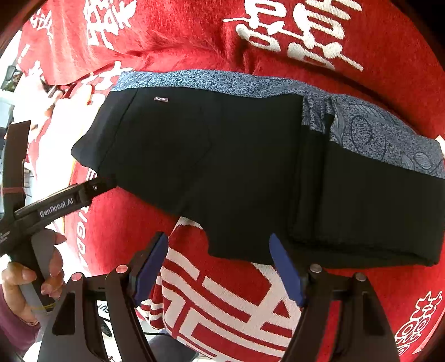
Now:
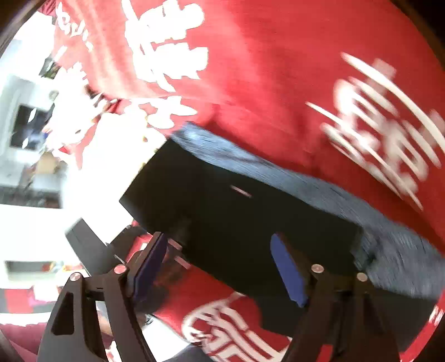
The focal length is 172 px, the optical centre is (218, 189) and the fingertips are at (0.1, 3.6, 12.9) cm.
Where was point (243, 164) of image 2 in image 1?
[164, 75]
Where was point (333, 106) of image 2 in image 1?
[241, 14]
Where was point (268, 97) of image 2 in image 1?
[183, 17]
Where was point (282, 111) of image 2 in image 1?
[200, 31]
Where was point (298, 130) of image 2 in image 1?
[219, 45]
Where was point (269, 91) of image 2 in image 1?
[184, 13]
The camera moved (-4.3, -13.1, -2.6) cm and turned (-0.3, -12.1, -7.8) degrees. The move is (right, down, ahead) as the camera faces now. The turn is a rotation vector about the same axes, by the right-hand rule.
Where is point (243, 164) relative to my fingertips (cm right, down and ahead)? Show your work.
Match in image 1: (164, 75)
Lens distortion: too large to triangulate
Depth by eye ≈ 22.6 cm
Right of the camera = (x - centre x) * depth / focal length = (243 - 218) * 22.6 / 172 = 3.3 cm
Down from the camera = (y - centre y) * depth / focal length = (164 - 189) * 22.6 / 172 = -3.3 cm
From the fingertips = (right, down, depth) - fingertips = (3.3, -3.3, 22.6) - (0.1, 3.6, 12.9) = (3.2, -6.9, 9.7) cm
Between the fingers? no
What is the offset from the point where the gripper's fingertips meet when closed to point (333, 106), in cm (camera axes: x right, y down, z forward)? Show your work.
Match in image 1: (241, 14)
Lens distortion: too large to triangulate
Depth by eye ≈ 14.4 cm
Right of the camera ≈ 12.9 cm
Down from the camera ≈ -9.4 cm
From the fingertips = (right, down, depth) - fingertips = (12.9, -9.4, 14.4) - (0.1, 3.6, 12.9) = (12.8, -13.0, 1.5) cm
Between the fingers? no
